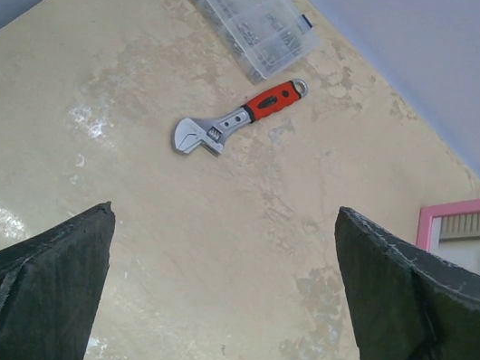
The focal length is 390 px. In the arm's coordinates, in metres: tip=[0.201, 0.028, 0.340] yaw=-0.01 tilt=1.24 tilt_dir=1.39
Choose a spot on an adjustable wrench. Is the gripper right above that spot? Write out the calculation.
Adjustable wrench: pixel (198, 131)
Spot straight below the gripper: (100, 265)
Gap right in the picture ≈ 0.098 m
Gap up in the picture ≈ 0.171 m
Picture right, in the arm's axes = (cos(yaw), sin(yaw)) = (cos(-0.01), sin(-0.01)) = (1.000, -0.010)
Picture up, in the arm's axes = (-sin(yaw), cos(yaw)) = (0.010, 1.000)
Move = gap right · picture right + gap up · picture up = 0.098 · (1.000, -0.010) + 0.171 · (0.010, 1.000) = (0.100, 0.170) m
New position = tip + move = (0.201, 0.028) + (0.100, 0.170) = (0.301, 0.198) m
Length of the move = √(0.100² + 0.170²) = 0.197 m
Lined up (within 0.02 m)? 0.197 ≥ 0.02, so no
